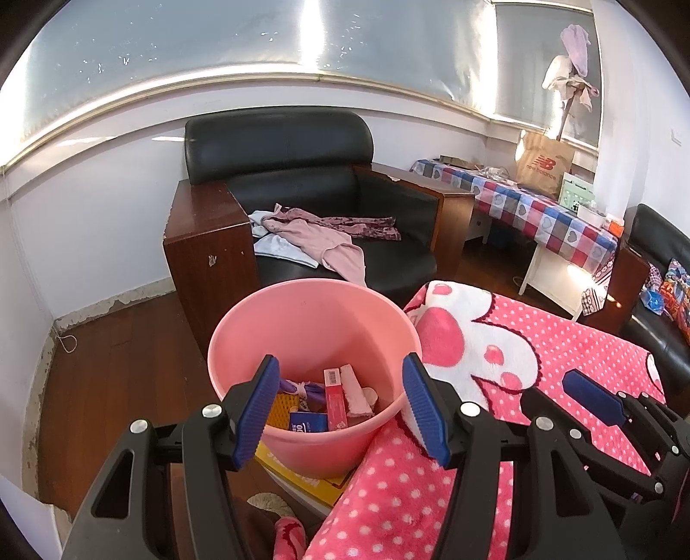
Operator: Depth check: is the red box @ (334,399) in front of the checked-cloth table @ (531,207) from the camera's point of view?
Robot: yes
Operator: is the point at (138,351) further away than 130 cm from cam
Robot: no
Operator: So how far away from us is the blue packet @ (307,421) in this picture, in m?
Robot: 0.335 m
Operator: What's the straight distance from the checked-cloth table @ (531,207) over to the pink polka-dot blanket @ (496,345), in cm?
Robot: 111.6 cm
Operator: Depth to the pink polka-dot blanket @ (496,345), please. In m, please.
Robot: 0.303 m
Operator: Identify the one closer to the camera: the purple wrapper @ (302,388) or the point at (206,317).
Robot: the purple wrapper @ (302,388)
